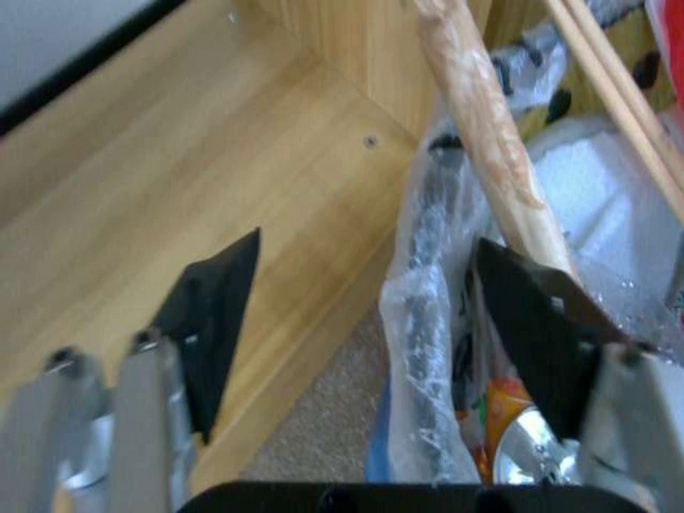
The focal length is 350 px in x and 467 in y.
The distance between the lens and point <588, 371> is 3.4 inches.
Depth comparison of point <159, 169> and point <73, 334>: the farther is point <159, 169>.
Between point <272, 434> and point <303, 102>, the distance is 10.6 inches.
Between point <73, 334> and point <159, 169>, the distance is 5.8 inches.
The distance from the camera to point <303, 102> is 15.3 inches.
The distance from the camera to point <375, 182> is 13.5 inches.
Seen from the camera, point <288, 439> lies at a depth of 13.7 inches.
